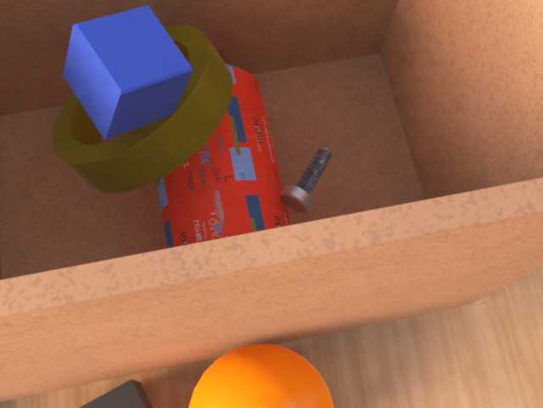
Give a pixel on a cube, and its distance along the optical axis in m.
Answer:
(125, 70), 0.245 m

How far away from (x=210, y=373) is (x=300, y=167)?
158 mm

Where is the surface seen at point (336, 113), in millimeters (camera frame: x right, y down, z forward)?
(46, -64, 435)

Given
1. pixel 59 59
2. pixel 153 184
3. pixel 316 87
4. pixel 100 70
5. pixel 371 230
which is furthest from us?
pixel 316 87

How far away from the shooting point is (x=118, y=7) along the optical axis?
34.6 cm

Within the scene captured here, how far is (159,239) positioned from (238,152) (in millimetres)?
94

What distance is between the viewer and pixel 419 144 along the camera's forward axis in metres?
0.41

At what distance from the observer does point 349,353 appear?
38.3 centimetres

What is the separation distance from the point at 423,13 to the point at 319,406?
228 millimetres

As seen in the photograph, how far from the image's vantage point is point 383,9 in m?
0.40

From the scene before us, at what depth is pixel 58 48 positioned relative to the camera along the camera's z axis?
369 mm

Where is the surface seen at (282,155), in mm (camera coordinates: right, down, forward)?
(8, -33, 423)

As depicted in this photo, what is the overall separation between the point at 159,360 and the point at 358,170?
0.18 m

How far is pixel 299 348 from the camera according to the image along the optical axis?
1.257 feet

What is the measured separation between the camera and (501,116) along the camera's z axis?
289 millimetres

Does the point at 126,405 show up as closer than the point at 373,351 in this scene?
Yes

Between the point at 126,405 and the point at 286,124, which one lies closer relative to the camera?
the point at 126,405

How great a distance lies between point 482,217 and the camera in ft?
0.60
